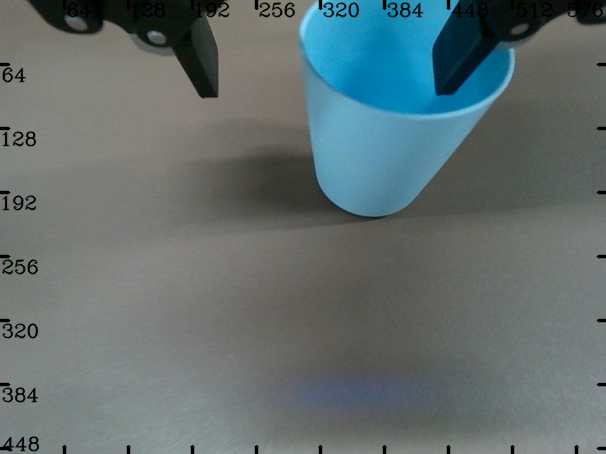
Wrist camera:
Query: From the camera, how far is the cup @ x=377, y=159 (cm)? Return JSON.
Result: {"estimate_cm": 14.3}
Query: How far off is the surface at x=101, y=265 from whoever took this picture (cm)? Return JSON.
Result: {"estimate_cm": 17.6}
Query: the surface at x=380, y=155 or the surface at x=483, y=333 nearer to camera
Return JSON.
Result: {"estimate": "surface at x=380, y=155"}
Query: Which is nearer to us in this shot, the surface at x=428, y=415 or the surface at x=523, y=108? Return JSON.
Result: {"estimate": "surface at x=428, y=415"}
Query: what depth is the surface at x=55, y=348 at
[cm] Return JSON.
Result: {"estimate_cm": 15.7}
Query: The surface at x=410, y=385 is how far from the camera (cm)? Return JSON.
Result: {"estimate_cm": 15.3}
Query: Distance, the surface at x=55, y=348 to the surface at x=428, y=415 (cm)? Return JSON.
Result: {"estimate_cm": 16.0}
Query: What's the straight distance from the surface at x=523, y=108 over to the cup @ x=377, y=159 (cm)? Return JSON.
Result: {"estimate_cm": 15.1}
